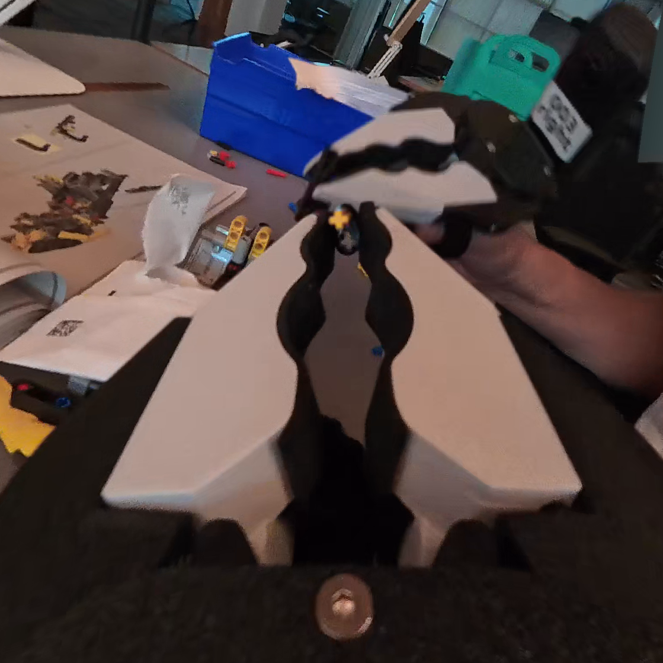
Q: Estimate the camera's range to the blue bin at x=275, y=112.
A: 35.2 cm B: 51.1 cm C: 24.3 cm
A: B: 51.1 cm
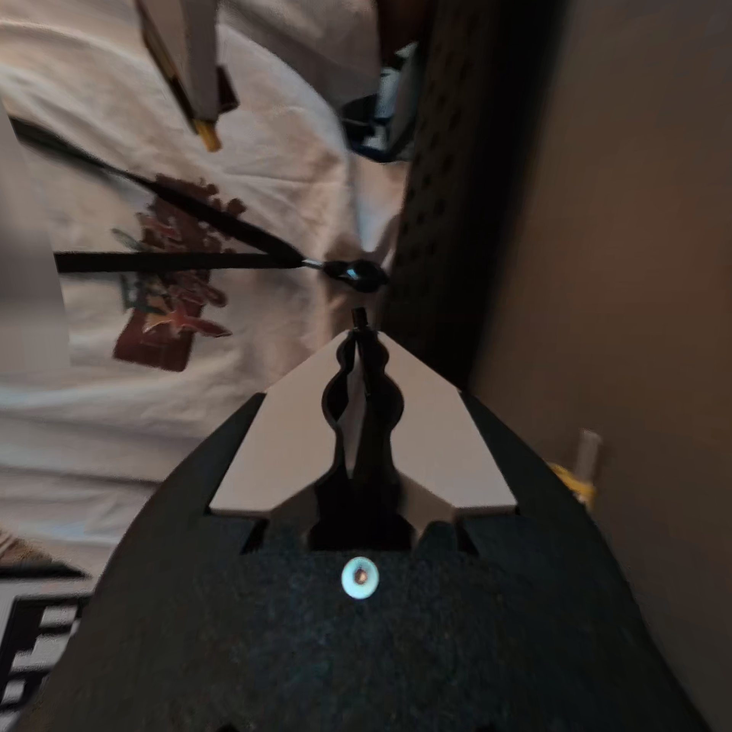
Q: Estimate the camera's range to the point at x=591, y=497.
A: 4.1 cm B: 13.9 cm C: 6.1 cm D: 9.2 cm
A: D: 9.2 cm
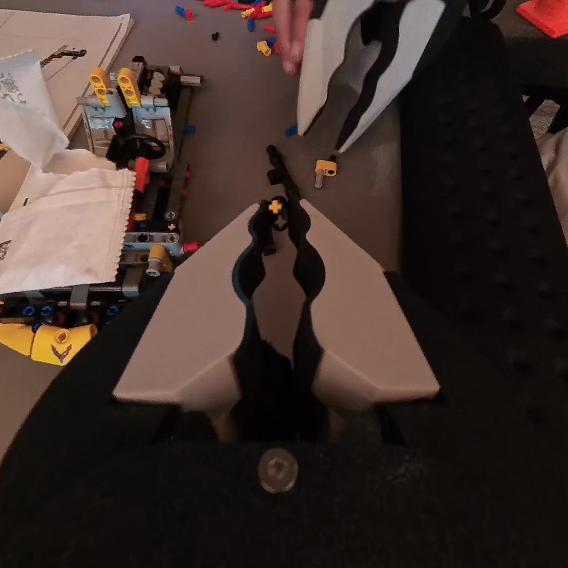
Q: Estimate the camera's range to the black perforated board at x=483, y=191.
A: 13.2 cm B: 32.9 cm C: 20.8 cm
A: C: 20.8 cm
